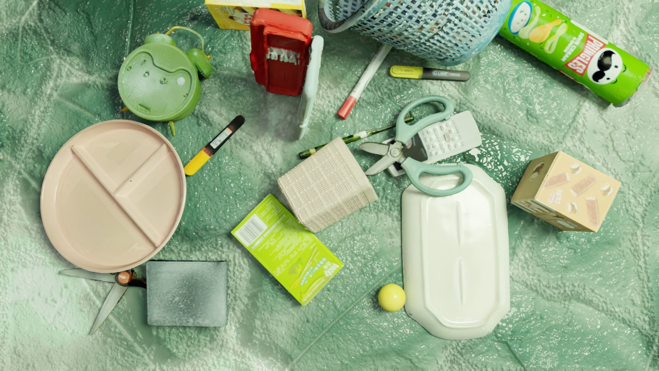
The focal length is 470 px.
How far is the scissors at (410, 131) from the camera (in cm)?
69.7
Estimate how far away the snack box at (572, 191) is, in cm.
67.3
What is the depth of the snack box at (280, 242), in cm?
70.9
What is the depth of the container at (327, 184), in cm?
67.7
